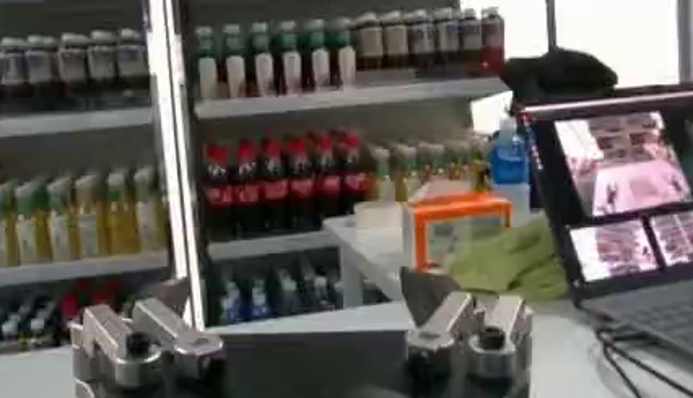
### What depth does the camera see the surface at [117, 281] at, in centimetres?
roughly 143.4 centimetres

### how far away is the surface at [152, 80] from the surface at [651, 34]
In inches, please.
roughly 93.1 inches

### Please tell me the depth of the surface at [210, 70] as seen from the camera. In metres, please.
roughly 1.318 metres

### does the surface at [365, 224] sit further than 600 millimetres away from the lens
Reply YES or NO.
YES

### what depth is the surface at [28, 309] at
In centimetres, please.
roughly 133.5 centimetres

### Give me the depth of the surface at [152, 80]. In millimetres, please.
roughly 1155 millimetres

